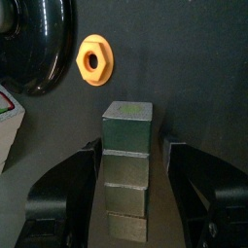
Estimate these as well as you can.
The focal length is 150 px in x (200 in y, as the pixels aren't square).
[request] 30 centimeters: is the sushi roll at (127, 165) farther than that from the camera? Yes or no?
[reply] No.
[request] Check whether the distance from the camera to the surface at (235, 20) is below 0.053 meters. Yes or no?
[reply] No.
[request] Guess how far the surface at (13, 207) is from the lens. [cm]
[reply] 21.2 centimeters.
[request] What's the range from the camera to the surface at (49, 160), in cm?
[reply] 17.8 centimeters.
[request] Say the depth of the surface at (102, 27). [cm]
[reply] 13.1 centimeters.
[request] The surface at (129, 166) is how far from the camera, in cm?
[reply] 11.3 centimeters.
